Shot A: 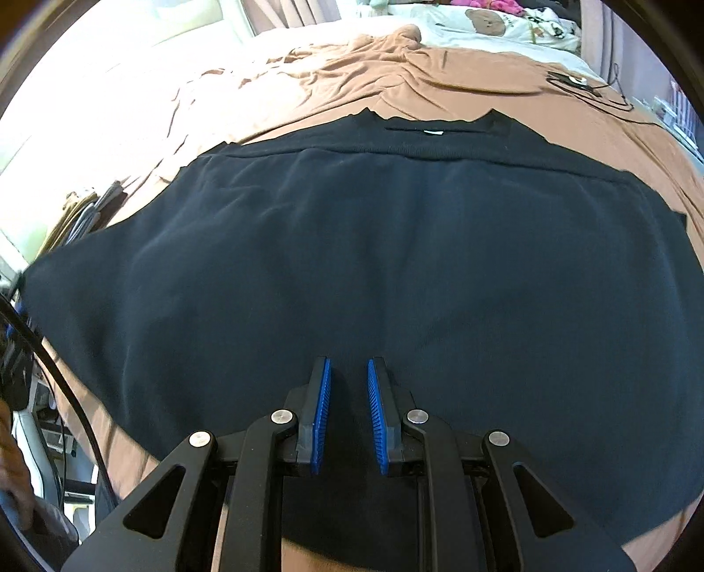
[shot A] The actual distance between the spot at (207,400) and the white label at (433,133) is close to 305 mm.
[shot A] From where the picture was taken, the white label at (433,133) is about 252 mm away.
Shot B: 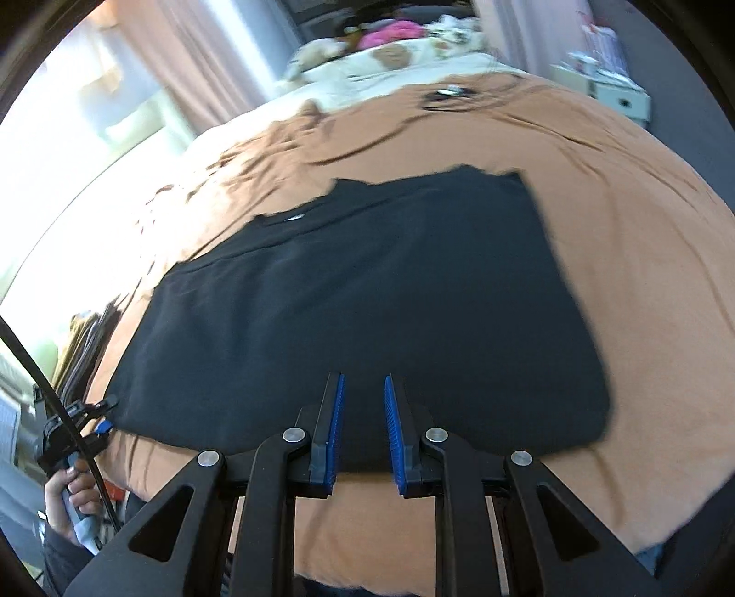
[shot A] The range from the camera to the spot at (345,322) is 143 mm.
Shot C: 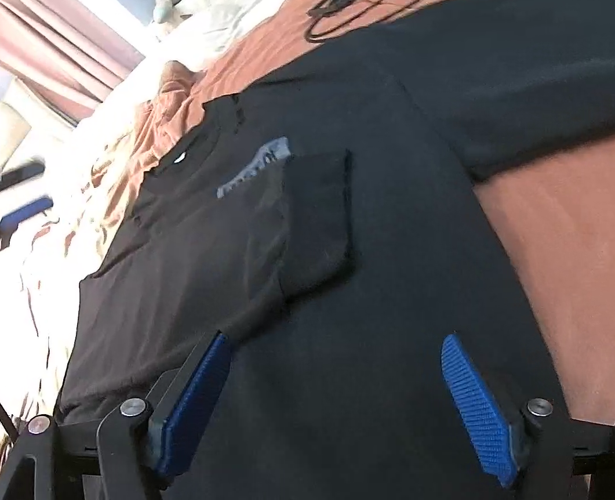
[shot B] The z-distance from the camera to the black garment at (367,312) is 236 mm.
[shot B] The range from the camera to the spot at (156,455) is 228 mm.
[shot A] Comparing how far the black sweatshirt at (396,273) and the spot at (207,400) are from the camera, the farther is the black sweatshirt at (396,273).
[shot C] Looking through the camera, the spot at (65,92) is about 1311 mm away.
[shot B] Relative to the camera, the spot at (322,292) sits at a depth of 271 mm.
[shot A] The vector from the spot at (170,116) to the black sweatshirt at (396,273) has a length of 766 mm.
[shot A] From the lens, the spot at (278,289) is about 157 mm away.
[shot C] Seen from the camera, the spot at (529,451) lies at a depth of 59 mm.
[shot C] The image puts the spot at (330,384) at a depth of 202 mm.
